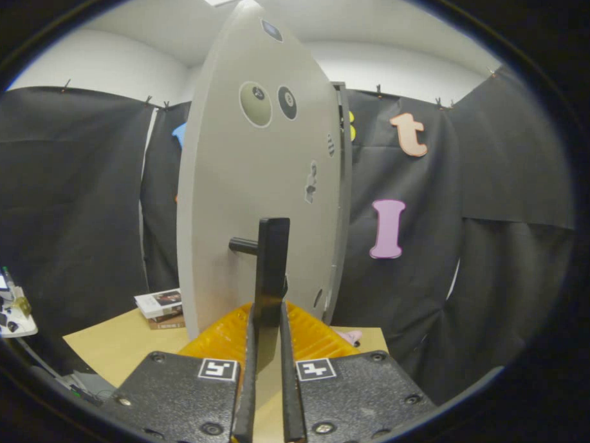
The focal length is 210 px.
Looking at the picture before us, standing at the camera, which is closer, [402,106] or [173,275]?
[402,106]

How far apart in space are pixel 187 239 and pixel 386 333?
4.188ft

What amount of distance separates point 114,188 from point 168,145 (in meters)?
0.459

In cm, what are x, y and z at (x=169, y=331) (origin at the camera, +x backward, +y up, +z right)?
(-63.8, -52.1, -49.8)

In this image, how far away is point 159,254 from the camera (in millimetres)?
1047

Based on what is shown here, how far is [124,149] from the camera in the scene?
0.878m

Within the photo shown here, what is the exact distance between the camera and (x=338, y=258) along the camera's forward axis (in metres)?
0.443

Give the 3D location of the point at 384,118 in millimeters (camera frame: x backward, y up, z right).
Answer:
(-894, 599, 479)

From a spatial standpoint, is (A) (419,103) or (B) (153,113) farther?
(B) (153,113)

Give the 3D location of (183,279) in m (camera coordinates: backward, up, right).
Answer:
(-0.110, -0.040, -0.066)

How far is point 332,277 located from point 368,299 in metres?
0.689

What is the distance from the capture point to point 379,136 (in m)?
0.907

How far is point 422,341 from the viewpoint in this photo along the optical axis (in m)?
0.910

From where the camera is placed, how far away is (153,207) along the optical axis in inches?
41.03

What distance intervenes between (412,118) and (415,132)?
99mm

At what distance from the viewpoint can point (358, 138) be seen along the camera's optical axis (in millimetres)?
930

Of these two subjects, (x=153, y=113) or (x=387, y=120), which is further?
(x=153, y=113)

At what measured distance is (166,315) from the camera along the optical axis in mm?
662

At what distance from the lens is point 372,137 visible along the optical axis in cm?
91.6

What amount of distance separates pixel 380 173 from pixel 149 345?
1290 millimetres

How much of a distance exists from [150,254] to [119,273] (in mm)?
252
